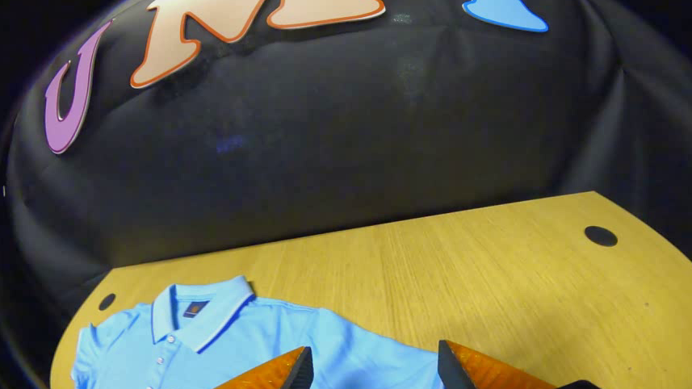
point (212, 158)/the wooden desk @ (501, 280) farther from lens: point (212, 158)
true distance the wooden desk @ (501, 280) to point (462, 356) (inches): 5.7
point (478, 130) behind point (390, 271) (depth) (inches): 2.4
point (542, 299) camera depth (inches): 6.6
lens-to-point (464, 382) distance (inches): 2.9
depth reading for point (333, 316) (inches): 8.7
point (462, 356) distance to camera (inches): 3.8
point (212, 158) to point (390, 271) dist (inches): 11.5
